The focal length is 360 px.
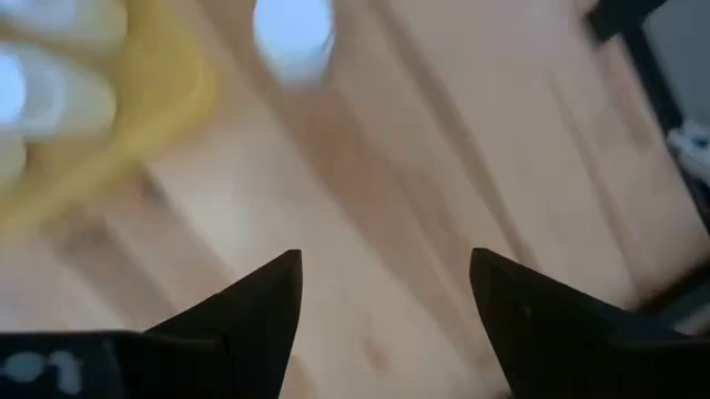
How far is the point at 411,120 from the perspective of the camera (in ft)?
0.803

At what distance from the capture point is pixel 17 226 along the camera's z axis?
0.228 metres

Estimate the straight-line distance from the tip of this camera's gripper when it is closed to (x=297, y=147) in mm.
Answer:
150

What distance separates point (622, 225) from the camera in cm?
27.7

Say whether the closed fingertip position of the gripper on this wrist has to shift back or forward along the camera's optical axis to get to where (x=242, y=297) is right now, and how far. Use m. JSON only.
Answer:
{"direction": "back", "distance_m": 0.036}

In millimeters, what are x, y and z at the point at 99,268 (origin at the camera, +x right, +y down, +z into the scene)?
(-173, 44, 238)

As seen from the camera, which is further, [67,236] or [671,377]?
[67,236]

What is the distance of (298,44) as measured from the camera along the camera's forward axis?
0.536 feet

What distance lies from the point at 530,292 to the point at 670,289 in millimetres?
311

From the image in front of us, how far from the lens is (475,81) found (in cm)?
24.5

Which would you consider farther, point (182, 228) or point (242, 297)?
point (182, 228)

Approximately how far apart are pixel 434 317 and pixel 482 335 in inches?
1.69

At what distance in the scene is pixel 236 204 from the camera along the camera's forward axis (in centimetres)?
24.1

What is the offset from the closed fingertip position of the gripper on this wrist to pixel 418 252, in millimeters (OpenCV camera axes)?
(34, 17, 152)

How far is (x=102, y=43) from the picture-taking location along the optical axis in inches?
8.36

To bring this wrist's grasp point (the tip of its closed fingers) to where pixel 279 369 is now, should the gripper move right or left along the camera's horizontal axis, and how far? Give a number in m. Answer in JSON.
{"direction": "left", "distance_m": 0.029}

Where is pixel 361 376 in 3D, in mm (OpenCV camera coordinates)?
(3, 132, 273)

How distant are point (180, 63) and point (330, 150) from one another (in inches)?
4.23

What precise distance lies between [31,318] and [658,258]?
1.522 feet

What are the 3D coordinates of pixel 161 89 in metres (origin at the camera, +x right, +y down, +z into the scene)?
(-0.123, -0.072, 0.224)

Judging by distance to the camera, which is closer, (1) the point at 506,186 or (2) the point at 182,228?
(2) the point at 182,228

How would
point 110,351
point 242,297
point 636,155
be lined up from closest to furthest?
point 110,351 → point 242,297 → point 636,155

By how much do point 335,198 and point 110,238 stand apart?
5.95 inches

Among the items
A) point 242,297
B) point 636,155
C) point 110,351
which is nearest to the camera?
point 110,351

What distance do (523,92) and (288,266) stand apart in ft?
0.748

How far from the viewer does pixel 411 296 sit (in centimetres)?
26.7

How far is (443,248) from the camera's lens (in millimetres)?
263
